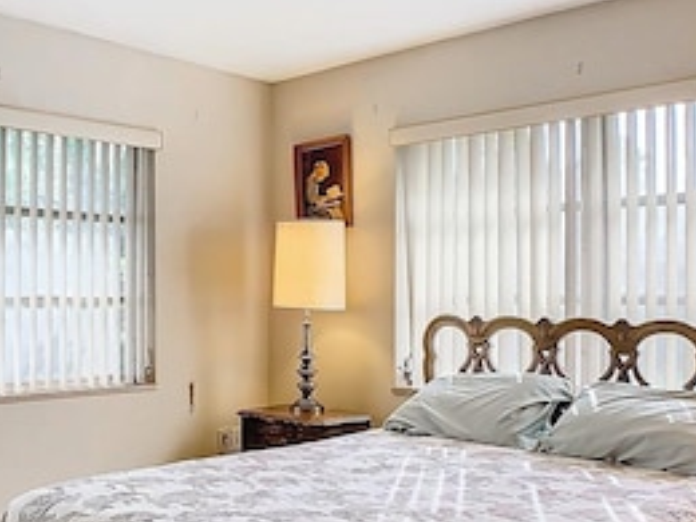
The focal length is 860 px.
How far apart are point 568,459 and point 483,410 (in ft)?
1.50

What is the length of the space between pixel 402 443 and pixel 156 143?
2.02 meters

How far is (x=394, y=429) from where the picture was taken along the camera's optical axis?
3791 millimetres

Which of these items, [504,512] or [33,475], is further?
[33,475]

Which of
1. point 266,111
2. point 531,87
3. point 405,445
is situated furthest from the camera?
point 266,111

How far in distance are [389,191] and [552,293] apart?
1.07 metres

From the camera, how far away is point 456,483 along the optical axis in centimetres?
278

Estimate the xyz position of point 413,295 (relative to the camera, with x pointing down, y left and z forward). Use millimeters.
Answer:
(188, -319, 4495)

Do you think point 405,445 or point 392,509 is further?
point 405,445

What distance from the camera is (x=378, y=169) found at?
4.66 meters

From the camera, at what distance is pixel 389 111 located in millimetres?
4616

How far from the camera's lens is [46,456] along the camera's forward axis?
3.90 m

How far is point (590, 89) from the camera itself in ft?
12.8

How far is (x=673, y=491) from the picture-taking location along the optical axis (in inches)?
106

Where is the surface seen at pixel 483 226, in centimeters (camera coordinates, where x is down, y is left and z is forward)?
(-15, -62, 423)

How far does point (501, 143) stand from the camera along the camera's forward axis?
4180mm

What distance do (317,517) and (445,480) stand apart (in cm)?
69

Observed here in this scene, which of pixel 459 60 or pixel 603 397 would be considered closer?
pixel 603 397

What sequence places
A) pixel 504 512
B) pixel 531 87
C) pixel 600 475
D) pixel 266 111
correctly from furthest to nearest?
pixel 266 111, pixel 531 87, pixel 600 475, pixel 504 512

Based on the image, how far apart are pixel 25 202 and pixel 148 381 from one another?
1138 mm

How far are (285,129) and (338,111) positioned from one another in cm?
41

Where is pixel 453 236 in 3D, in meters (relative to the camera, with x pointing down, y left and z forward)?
(-0.11, -0.50, 4.34)

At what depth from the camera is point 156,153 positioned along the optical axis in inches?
176
